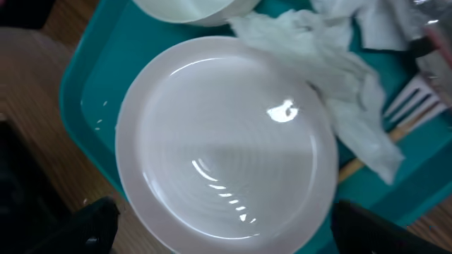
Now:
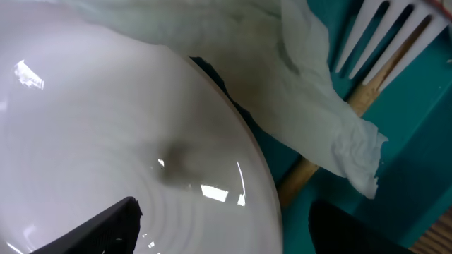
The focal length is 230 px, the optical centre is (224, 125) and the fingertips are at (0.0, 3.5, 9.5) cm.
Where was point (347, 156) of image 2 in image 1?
[379, 160]
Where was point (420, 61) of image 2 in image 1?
[432, 123]
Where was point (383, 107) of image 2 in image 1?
[407, 142]
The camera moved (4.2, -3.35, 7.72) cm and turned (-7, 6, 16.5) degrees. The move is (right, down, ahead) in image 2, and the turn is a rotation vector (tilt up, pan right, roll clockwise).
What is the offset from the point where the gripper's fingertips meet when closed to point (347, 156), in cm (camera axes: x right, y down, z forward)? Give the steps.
Match in image 1: (379, 160)
Lens distortion: small
Corrected for the turn = (379, 160) rotated by (7, -6, -16.5) degrees = (346, 92)
Parallax in y = 92 − 156 = -64 px
Pixels from centre = 92 − 125 = -33 px
Depth = (focal length × move down − pixels from centre × move ahead) / parallax = (230 × (-3.35) − (-33) × 7.72) / (-64) = (-770.5 − (-254.76)) / (-64) = -515.74 / (-64) = 8.1 cm
Right of the camera = (x − centre x) × depth / focal length = (347 − 224) × 8.1 / 230 = 4.3 cm
Down from the camera = (y − centre y) × depth / focal length = (156 − 125) × 8.1 / 230 = 1.1 cm
From the fingertips = (right, down, depth) − fingertips = (4.3, 1.1, 8.1) − (0.0, 3.5, 9.5) = (4.3, -2.4, -1.4) cm
If I closed now, would that point be between the fingertips? no
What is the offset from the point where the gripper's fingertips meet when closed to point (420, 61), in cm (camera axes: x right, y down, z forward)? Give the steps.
Match in image 1: (432, 123)
Lens distortion: small
Corrected for the turn = (432, 123) rotated by (7, -6, -16.5) degrees = (384, 44)
Parallax in x = 384 − 420 = -36 px
Pixels from centre = 384 − 224 = 160 px
Depth = (focal length × move right − pixels from centre × move ahead) / parallax = (230 × 4.2 − 160 × 7.72) / (-36) = (966 − 1235.2) / (-36) = -269.2 / (-36) = 7.5 cm
Right of the camera = (x − centre x) × depth / focal length = (420 − 224) × 7.5 / 230 = 6.4 cm
Down from the camera = (y − centre y) × depth / focal length = (61 − 125) × 7.5 / 230 = -2.1 cm
From the fingertips = (right, down, depth) − fingertips = (6.4, -2.1, 7.5) − (0.0, 3.5, 9.5) = (6.4, -5.6, -2.0) cm
If I closed now, would that point be between the fingertips? no
